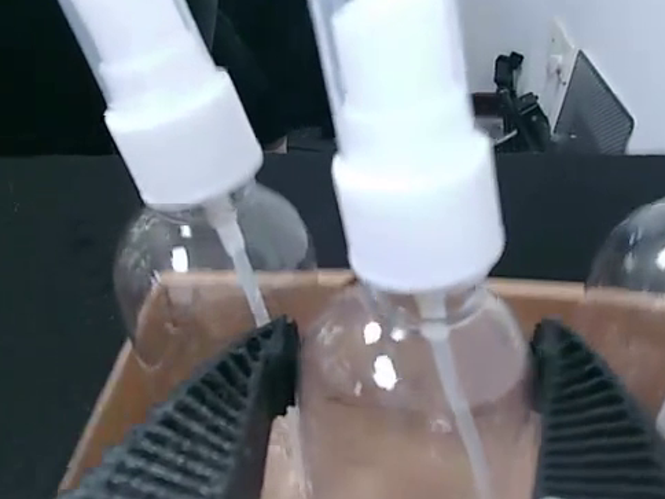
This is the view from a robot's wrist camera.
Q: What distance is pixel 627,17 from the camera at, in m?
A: about 0.918m
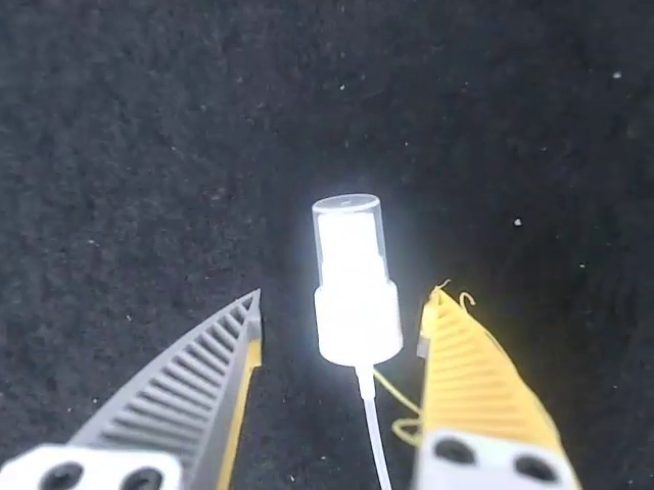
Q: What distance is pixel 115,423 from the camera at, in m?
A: about 0.084m
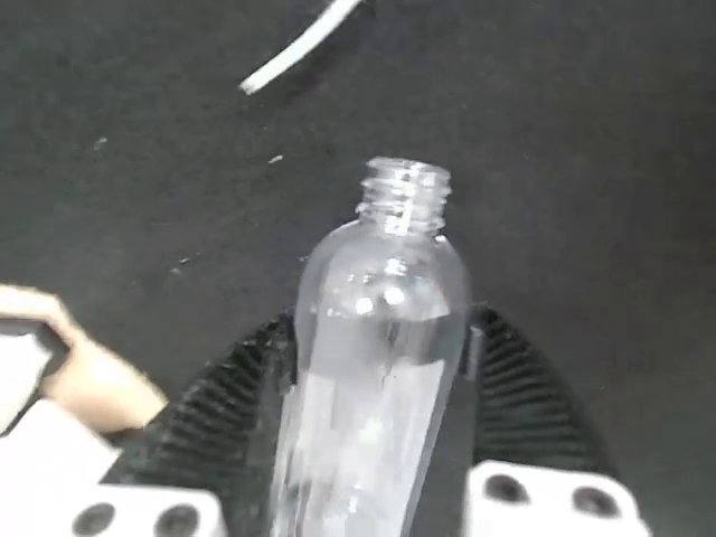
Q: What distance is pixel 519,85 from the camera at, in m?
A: about 0.125m
